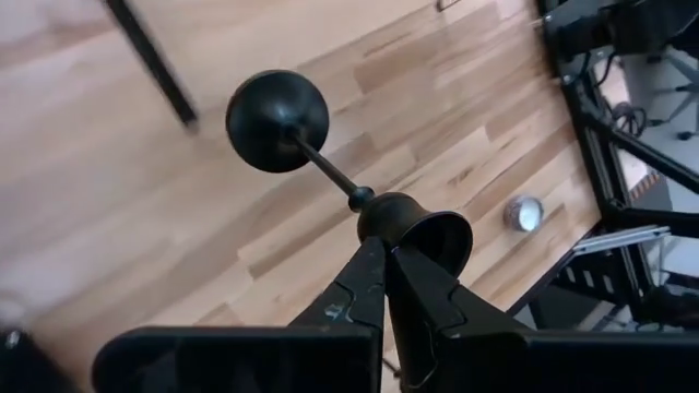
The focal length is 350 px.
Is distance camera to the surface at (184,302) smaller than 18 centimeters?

No.

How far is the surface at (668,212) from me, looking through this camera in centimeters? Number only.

63.8

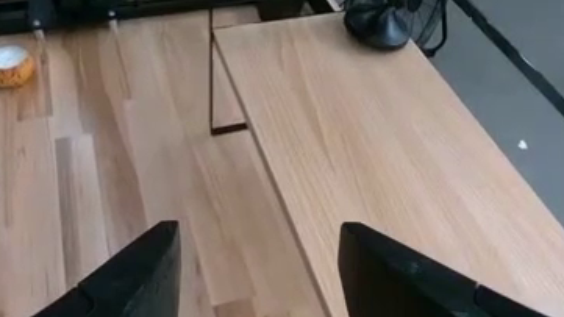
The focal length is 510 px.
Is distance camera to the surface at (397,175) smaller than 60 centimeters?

Yes.

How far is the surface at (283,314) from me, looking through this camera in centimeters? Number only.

48.4

